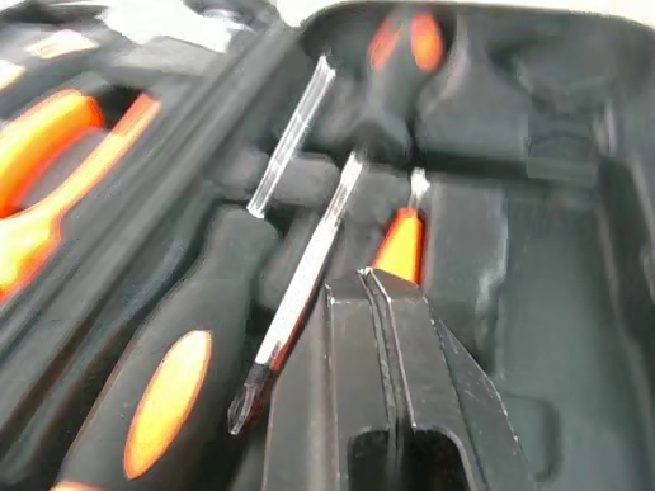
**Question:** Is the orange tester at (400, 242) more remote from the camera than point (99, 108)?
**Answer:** No

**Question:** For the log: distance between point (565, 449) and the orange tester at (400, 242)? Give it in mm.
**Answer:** Approx. 58 millimetres

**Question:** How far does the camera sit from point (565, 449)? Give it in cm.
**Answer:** Approx. 10.2 centimetres

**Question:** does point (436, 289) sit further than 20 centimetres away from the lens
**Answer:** No

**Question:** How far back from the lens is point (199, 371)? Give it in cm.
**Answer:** Approx. 10.1 centimetres

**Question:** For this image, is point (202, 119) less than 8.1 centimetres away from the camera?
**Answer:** No

